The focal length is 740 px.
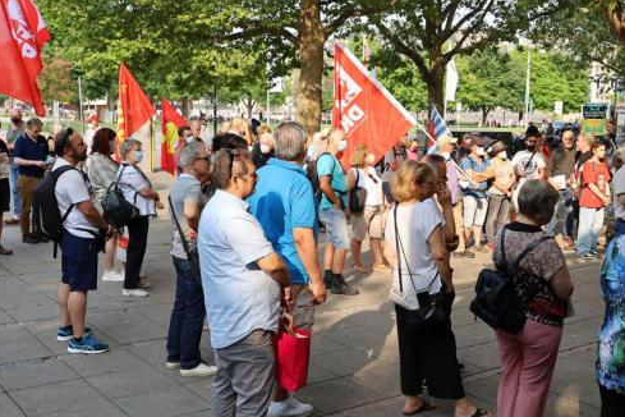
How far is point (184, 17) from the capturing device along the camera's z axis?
52.9 ft

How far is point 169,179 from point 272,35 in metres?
5.73

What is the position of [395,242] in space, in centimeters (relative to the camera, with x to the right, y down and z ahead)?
(56, 23, 491)

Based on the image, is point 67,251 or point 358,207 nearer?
point 67,251

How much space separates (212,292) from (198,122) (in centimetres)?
1128

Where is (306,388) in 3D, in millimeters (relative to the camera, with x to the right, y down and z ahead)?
(-45, 1391, 5783)

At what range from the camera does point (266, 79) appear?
19.7 metres

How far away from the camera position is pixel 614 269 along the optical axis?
3.64m

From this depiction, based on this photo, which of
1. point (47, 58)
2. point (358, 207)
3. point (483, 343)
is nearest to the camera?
point (483, 343)

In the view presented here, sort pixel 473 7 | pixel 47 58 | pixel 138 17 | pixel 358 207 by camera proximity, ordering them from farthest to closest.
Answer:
1. pixel 47 58
2. pixel 473 7
3. pixel 138 17
4. pixel 358 207

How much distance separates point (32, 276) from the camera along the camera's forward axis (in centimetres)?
929

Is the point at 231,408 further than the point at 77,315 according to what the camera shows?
No

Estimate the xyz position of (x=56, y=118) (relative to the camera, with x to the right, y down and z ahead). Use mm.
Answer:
(-14560, -5166, 42681)

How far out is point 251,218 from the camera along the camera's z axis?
4.03m

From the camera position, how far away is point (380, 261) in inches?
404

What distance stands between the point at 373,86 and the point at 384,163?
7027mm

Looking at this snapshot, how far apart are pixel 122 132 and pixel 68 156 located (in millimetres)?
5856

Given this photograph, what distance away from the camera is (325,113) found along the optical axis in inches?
1651

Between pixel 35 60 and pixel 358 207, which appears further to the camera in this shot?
pixel 358 207

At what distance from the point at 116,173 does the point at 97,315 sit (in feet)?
5.43

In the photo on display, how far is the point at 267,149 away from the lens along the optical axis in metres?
8.85

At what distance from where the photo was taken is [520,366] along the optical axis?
435cm

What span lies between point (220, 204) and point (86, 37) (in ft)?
46.2
